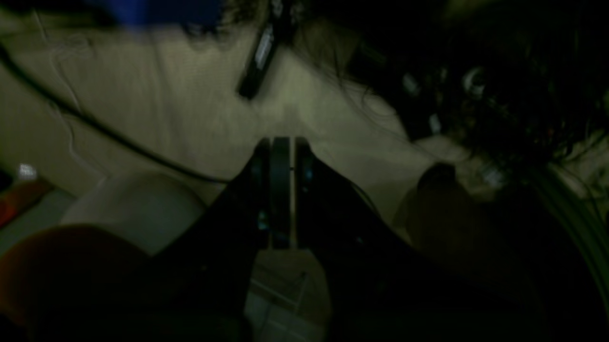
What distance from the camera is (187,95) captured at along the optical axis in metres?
0.278

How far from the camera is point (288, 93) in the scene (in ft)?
0.796

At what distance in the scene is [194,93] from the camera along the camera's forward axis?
10.82 inches

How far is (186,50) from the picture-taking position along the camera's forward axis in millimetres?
251

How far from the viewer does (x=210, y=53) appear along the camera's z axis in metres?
0.247
